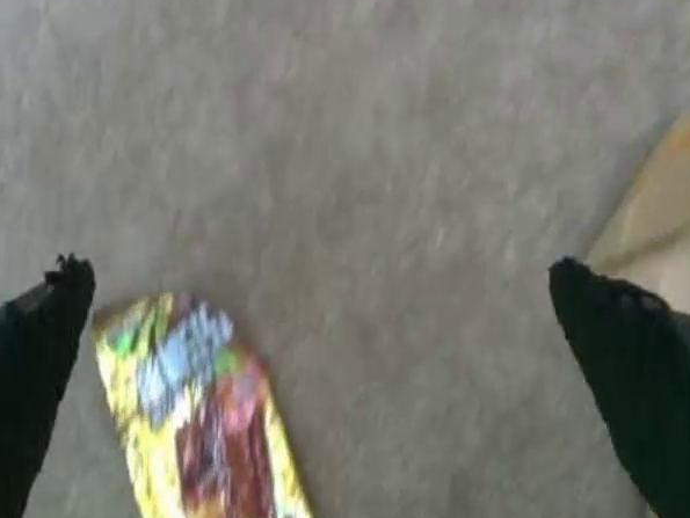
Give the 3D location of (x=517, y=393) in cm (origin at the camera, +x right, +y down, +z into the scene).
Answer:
(7.7, 4.6, 26.5)

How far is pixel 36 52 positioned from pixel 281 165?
0.524 feet

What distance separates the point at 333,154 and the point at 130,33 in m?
0.132

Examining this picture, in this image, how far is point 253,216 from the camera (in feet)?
0.946

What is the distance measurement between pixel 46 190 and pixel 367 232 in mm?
177

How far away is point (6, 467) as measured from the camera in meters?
0.080

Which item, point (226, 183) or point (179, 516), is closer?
point (179, 516)

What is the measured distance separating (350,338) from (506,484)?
8.4 cm

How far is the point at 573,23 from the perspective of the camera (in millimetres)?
301

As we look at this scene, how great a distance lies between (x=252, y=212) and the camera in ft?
0.947

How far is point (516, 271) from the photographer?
0.276 metres

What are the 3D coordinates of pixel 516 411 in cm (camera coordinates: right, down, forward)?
(7.6, 5.2, 26.3)

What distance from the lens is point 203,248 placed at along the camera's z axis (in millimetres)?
286

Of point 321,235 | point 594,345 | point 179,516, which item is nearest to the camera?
point 594,345

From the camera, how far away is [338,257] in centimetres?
28.2

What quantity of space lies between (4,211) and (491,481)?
0.897 ft

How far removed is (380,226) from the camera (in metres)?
0.284

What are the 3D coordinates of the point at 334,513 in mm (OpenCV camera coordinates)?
(-5, 87, 256)

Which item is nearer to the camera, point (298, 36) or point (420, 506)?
point (420, 506)

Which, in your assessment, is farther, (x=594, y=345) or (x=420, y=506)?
(x=420, y=506)

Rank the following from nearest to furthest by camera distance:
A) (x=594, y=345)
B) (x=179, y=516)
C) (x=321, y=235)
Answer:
(x=594, y=345)
(x=179, y=516)
(x=321, y=235)

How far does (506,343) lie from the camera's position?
0.886 ft

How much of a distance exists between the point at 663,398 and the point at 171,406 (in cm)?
21.0
